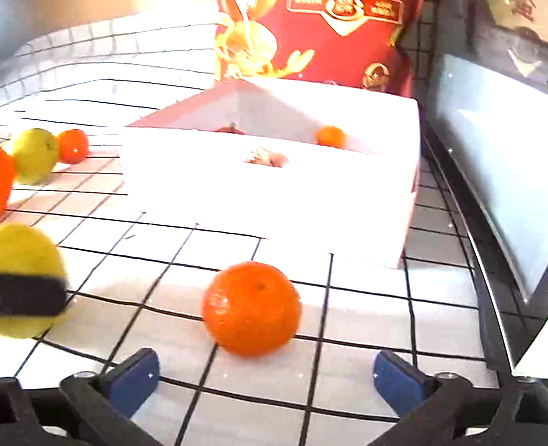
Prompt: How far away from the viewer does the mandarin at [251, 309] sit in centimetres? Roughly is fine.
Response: 14 cm

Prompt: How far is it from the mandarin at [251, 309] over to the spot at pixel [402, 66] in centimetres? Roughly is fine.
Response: 32 cm

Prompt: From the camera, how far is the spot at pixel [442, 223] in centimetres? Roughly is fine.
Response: 27 cm

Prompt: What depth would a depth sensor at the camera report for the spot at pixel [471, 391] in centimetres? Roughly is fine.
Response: 7 cm

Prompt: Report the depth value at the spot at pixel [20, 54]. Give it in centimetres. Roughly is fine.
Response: 52 cm

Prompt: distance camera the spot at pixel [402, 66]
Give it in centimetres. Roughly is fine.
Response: 35 cm

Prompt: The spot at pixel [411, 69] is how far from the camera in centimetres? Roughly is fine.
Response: 35 cm

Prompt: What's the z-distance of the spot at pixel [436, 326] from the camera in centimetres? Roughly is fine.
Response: 18 cm

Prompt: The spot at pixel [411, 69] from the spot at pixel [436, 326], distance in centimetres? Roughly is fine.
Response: 29 cm

